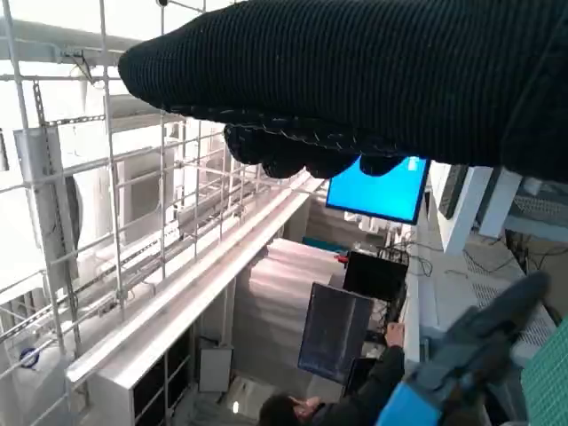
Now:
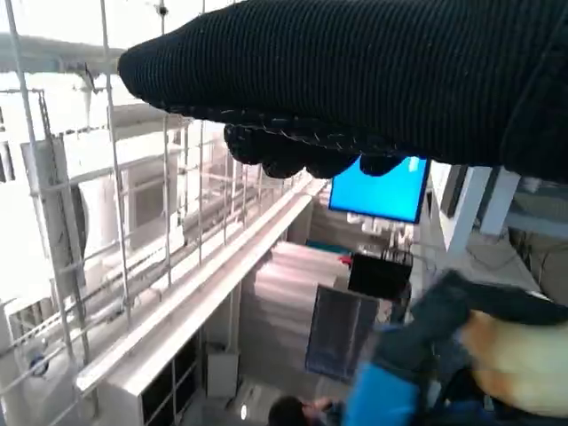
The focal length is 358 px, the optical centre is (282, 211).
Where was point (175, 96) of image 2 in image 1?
on the gripper
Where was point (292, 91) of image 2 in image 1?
on the gripper
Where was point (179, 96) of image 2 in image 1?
on the gripper
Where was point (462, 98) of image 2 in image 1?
on the gripper
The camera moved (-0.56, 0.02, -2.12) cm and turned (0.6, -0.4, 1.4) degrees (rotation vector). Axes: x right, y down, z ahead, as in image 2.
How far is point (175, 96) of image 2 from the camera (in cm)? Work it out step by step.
Same point in image 1: it moves with the camera, so can't triangulate
Estimated depth ≈ 7.4 cm
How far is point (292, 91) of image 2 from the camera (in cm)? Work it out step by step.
Same point in image 1: it moves with the camera, so can't triangulate
Estimated depth ≈ 6.5 cm
